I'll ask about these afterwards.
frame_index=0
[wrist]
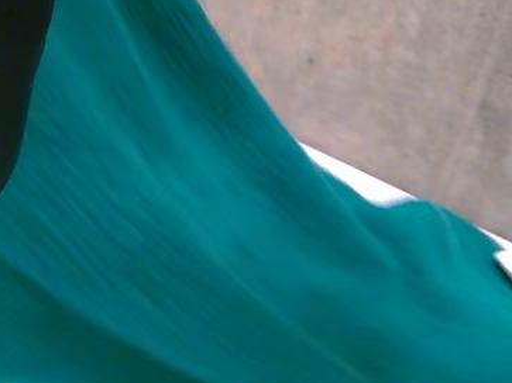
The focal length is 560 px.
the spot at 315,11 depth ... 67.0 cm
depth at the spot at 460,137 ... 57.0 cm
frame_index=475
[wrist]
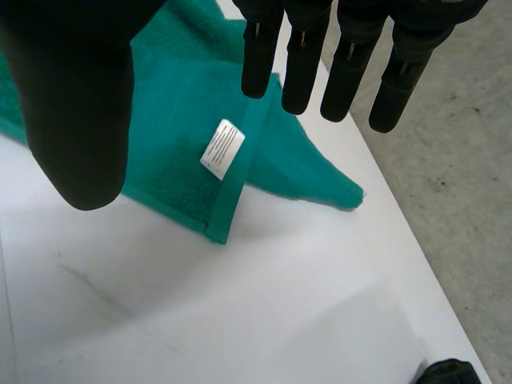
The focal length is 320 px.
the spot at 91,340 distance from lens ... 16.2 cm
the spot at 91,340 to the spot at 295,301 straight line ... 15.6 cm
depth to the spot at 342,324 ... 28.8 cm
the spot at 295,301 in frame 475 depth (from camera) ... 26.2 cm
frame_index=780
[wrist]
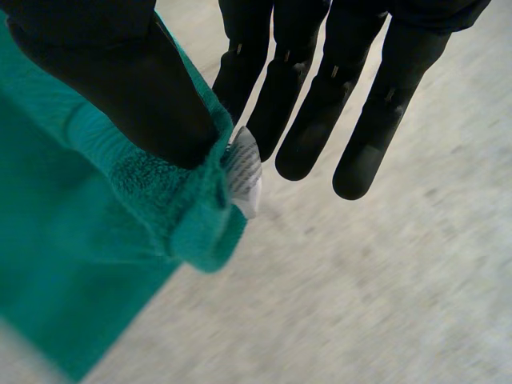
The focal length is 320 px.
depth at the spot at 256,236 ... 53.6 cm
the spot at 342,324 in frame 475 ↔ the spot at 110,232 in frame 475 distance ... 21.8 cm
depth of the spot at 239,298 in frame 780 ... 49.9 cm
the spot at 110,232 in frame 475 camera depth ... 19.3 cm
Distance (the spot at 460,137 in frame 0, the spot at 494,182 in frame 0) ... 5.8 cm
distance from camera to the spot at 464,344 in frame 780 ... 52.8 cm
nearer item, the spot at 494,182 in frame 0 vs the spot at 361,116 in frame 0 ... the spot at 494,182 in frame 0
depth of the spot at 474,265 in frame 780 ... 57.7 cm
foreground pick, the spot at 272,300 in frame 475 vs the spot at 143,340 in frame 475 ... the spot at 143,340 in frame 475
